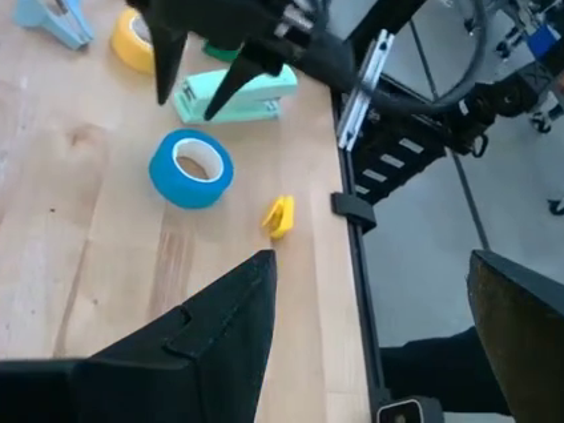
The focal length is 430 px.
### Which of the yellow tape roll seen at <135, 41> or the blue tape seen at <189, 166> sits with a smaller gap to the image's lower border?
the blue tape

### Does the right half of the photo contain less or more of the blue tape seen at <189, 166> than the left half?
less

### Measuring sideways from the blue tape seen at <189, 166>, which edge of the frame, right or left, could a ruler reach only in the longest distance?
right

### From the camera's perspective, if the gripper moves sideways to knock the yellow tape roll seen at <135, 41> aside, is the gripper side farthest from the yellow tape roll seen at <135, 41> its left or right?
right

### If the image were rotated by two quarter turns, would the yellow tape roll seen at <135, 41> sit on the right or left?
right

